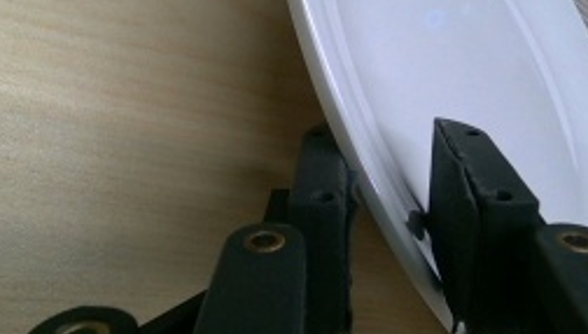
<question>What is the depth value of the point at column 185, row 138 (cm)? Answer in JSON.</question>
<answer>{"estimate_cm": 12.5}</answer>
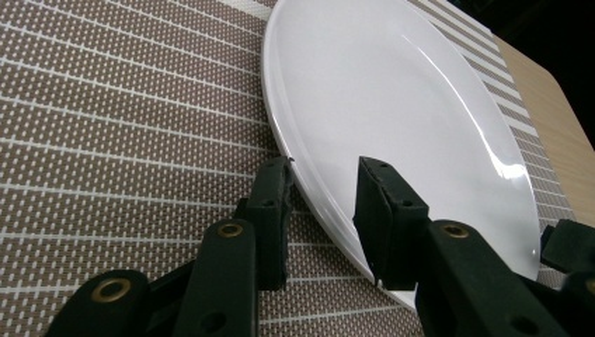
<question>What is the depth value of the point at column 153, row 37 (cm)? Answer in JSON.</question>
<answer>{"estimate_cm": 12.1}</answer>
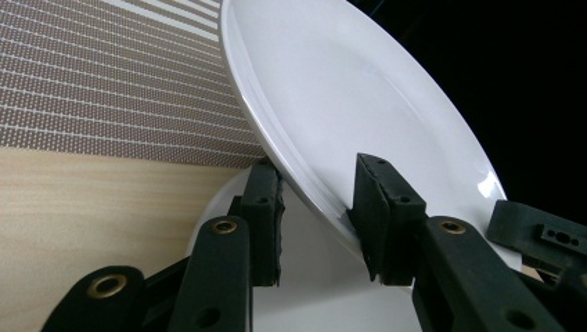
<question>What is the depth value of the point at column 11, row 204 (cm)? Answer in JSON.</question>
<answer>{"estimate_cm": 13.4}</answer>
